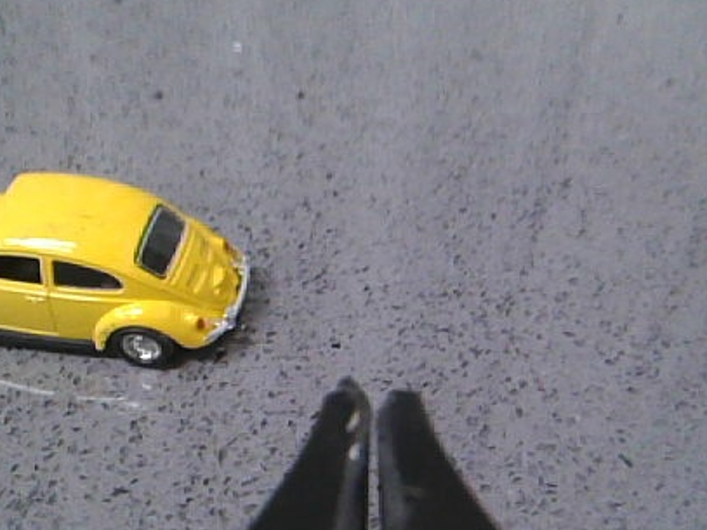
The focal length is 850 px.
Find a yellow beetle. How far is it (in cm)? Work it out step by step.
Pixel: (65, 256)
Edges: (48, 337), (69, 173)
Apparent size = sqrt((69 - 48)^2 + (337 - 173)^2) = 165 px
True size: about 4.9 cm
Depth = focal length * true size / apparent size = 850 * 4.9 / 165 = 25.2 cm
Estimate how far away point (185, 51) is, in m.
0.395
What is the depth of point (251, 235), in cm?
30.2
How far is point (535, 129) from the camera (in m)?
0.365
